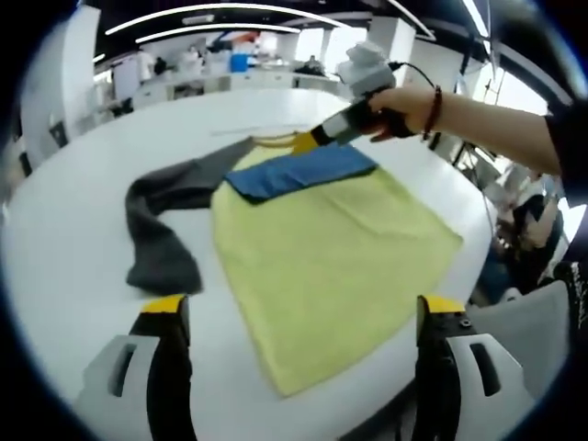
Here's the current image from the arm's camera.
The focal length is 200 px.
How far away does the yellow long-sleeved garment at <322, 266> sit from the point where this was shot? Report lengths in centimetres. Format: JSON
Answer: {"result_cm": 21.0}
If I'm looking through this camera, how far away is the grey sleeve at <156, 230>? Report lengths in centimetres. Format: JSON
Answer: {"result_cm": 18.9}
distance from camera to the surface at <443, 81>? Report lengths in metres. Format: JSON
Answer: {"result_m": 2.659}
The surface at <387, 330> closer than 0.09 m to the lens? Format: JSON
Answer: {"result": false}
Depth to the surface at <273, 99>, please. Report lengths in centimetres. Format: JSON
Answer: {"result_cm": 71.4}
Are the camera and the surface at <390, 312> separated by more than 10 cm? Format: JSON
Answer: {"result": true}
